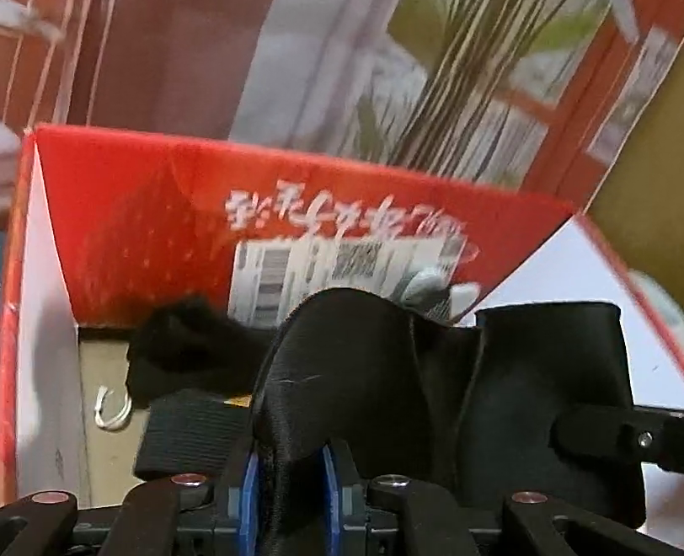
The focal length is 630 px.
Seen from the camera, the spot at <500, 224> lies at a depth of 32.8 cm.
Of the spot at <536, 43> and the spot at <418, 206>, the more distant from the viewpoint is the spot at <536, 43>.
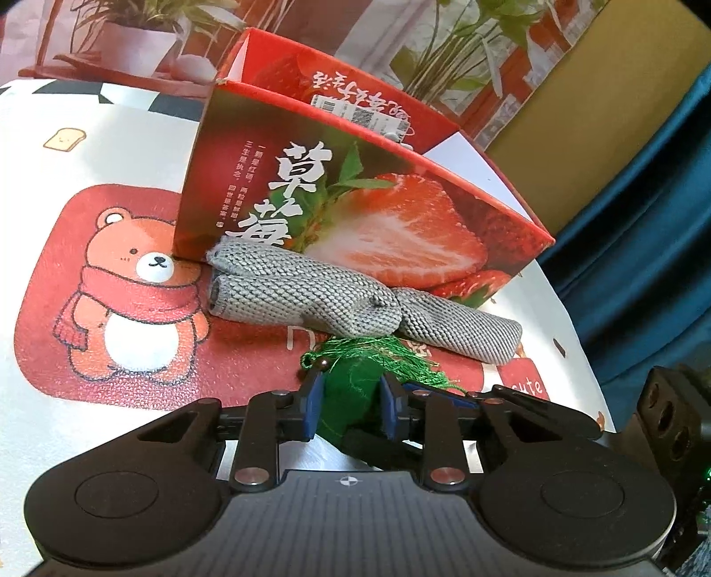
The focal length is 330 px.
Seen from the camera, the spot at <571, 256> lies at a depth of 63.6 cm.
Of the spot at <302, 240> and the spot at <563, 313>, the more distant from the viewpoint is the spot at <563, 313>.
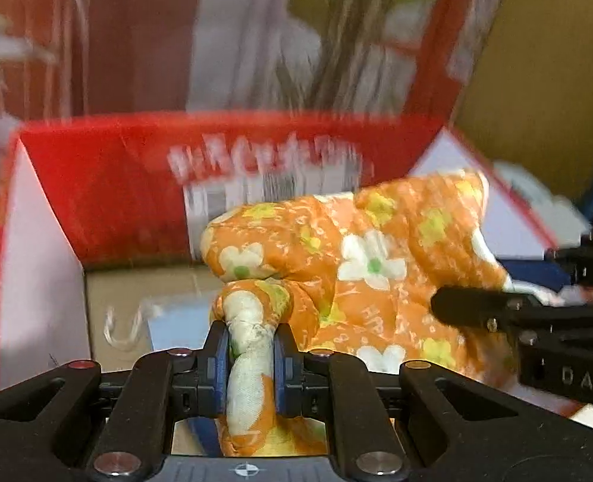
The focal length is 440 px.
Seen from the camera, the spot at <141, 9> lies at a depth of 33.3 cm.
Of the spot at <168, 291> and the spot at <460, 6>, the more distant from the viewpoint is the spot at <460, 6>.
